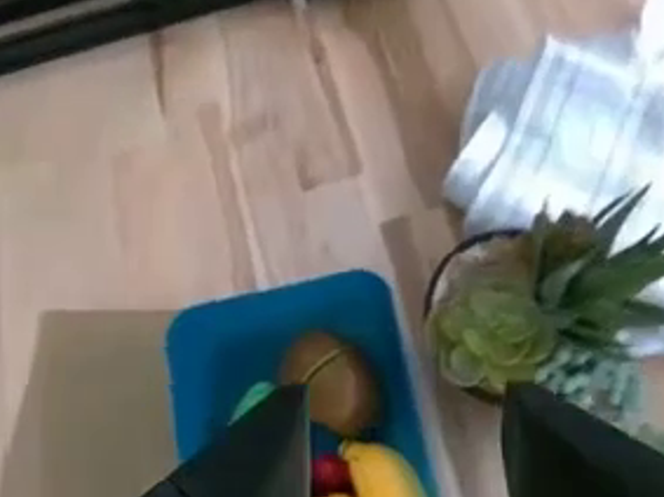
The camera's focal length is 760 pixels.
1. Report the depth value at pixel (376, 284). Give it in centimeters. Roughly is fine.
About 42 centimeters
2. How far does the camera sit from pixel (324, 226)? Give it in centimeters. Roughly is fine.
About 52 centimeters
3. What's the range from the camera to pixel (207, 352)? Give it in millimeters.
About 443 millimeters
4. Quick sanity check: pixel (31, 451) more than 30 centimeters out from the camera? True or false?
True
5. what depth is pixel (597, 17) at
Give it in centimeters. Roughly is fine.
About 56 centimeters
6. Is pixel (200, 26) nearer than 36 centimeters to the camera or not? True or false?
False
